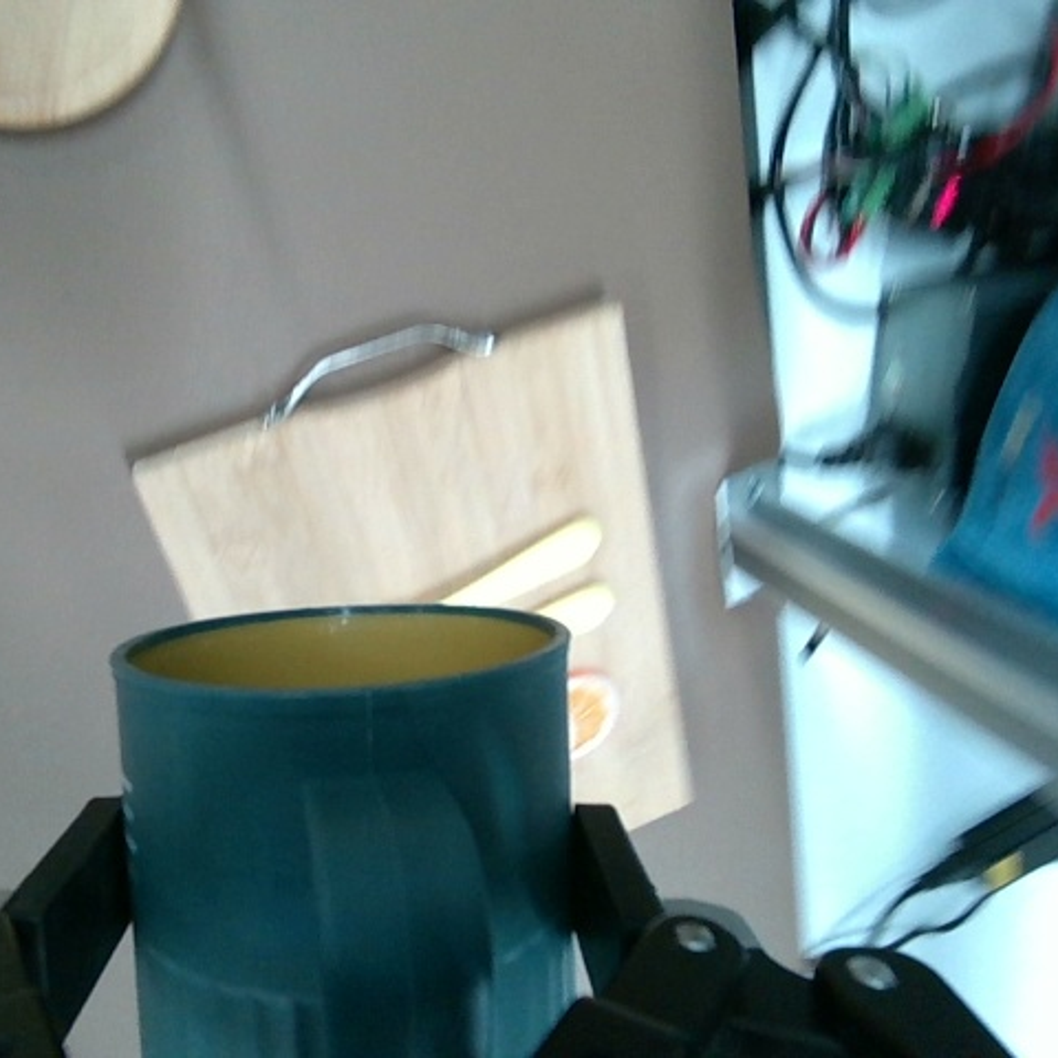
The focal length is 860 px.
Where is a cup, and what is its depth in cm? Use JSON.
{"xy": [347, 776], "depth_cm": 10.6}
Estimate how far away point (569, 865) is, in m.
0.14
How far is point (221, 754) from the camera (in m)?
0.11
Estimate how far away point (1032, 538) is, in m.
0.43
